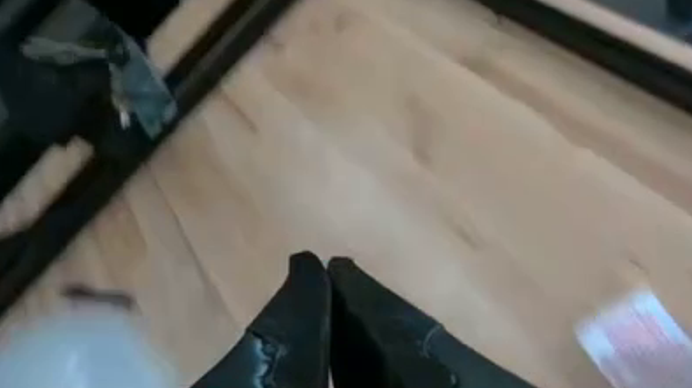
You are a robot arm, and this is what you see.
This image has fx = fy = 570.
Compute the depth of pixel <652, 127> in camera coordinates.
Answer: 418 mm.
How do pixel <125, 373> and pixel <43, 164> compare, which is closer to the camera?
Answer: Pixel <125, 373>.
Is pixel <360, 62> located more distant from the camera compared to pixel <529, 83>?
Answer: Yes.
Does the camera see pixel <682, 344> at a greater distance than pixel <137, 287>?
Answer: No.
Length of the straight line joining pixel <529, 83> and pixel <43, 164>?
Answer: 669 mm.
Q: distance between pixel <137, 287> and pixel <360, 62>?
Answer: 333 mm.
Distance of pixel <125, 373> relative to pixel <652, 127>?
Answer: 506 mm.
